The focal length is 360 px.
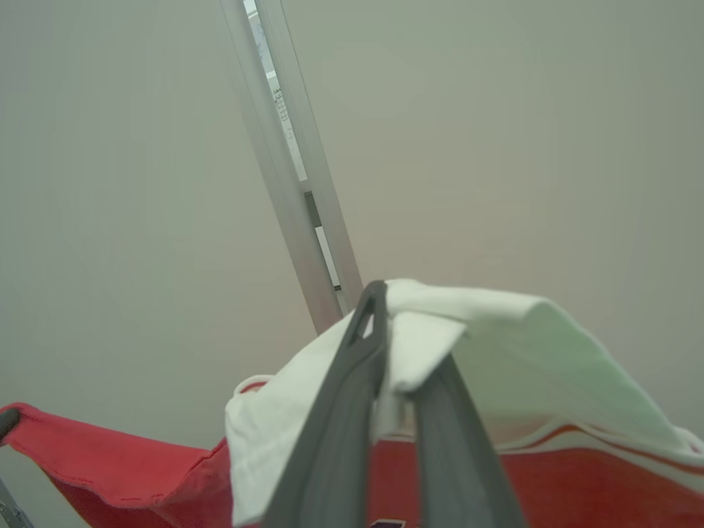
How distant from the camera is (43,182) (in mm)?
572

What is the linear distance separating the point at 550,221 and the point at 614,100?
5.20 inches

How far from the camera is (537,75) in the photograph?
0.35m

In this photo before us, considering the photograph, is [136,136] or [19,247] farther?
[19,247]

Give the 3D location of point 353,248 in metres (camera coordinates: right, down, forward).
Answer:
(0.002, -0.019, 0.453)

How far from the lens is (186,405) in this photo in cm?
58.8

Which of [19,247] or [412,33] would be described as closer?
[412,33]

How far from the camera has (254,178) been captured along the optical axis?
47.6 centimetres

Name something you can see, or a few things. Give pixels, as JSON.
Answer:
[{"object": "garment", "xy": [535, 345]}]

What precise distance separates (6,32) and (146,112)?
28.2 cm

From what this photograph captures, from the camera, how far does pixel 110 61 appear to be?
19.75 inches

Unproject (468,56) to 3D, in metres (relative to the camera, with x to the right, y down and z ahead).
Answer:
(0.122, -0.217, 0.367)

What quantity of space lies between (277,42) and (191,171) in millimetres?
200

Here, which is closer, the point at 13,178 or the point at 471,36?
the point at 471,36

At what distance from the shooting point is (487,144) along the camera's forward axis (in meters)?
0.38

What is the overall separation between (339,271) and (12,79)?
1.895 ft

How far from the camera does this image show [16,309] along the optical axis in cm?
64.5

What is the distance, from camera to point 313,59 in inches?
16.42
